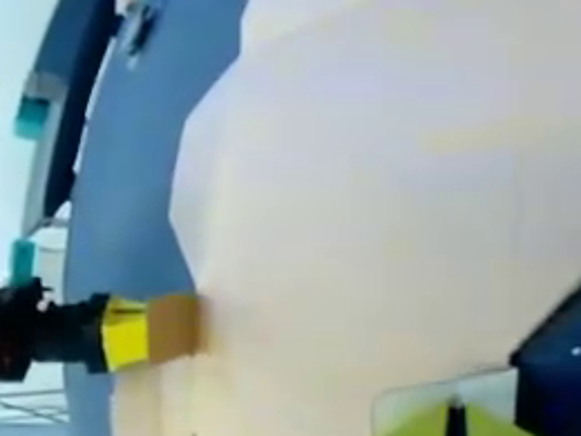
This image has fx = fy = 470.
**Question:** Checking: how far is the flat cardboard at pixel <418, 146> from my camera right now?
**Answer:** 15.2 centimeters

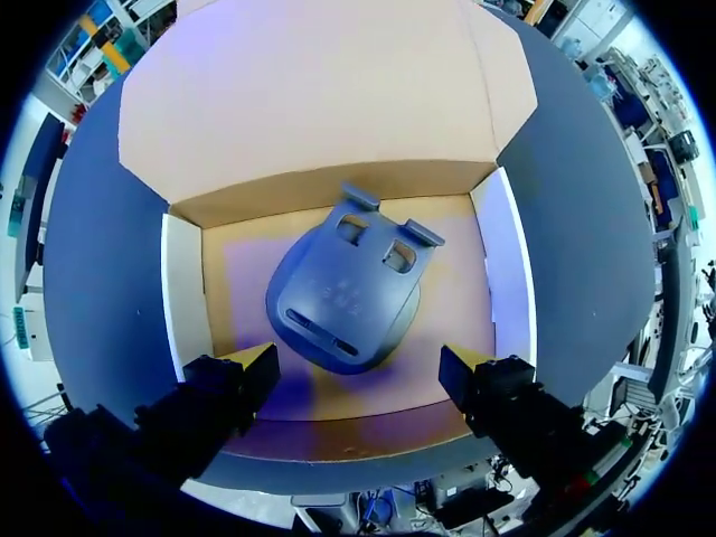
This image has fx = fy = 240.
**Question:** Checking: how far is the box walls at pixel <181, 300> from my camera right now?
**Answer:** 11.1 centimeters

